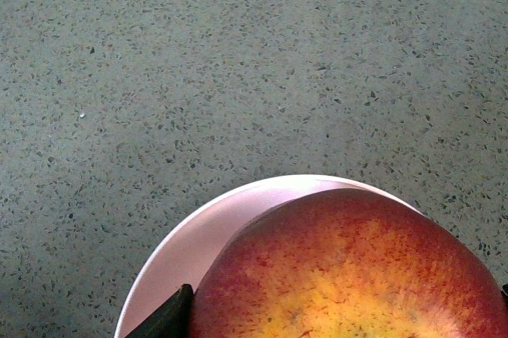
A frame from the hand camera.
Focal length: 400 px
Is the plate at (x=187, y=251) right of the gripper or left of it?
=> left
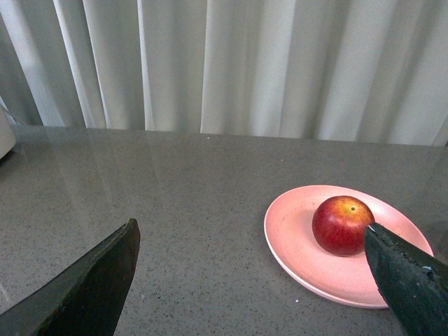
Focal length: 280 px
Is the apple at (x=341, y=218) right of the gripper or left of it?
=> right
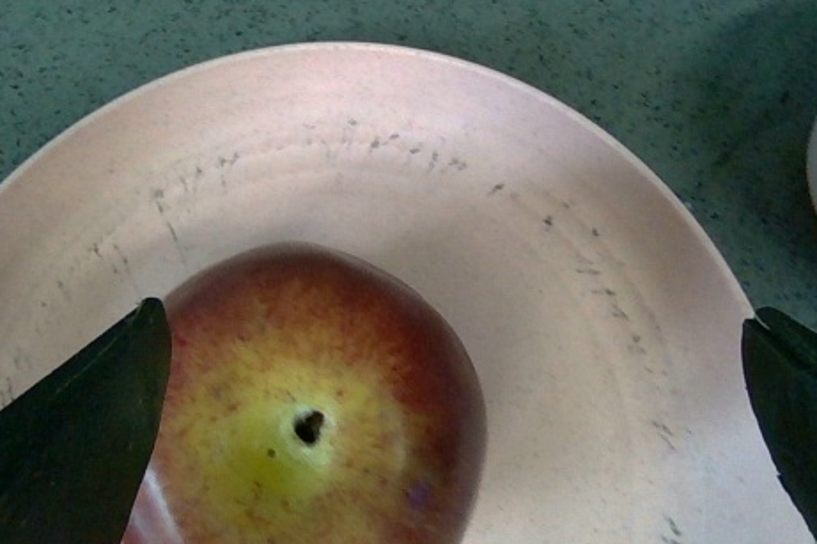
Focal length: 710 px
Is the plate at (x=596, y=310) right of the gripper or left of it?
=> right
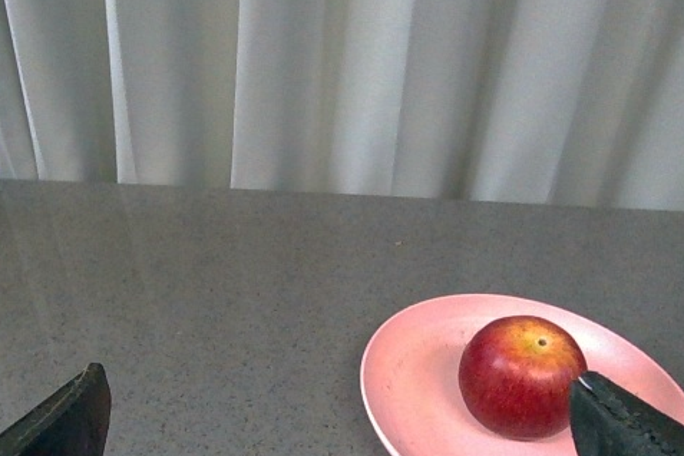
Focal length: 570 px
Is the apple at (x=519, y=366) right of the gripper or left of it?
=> right
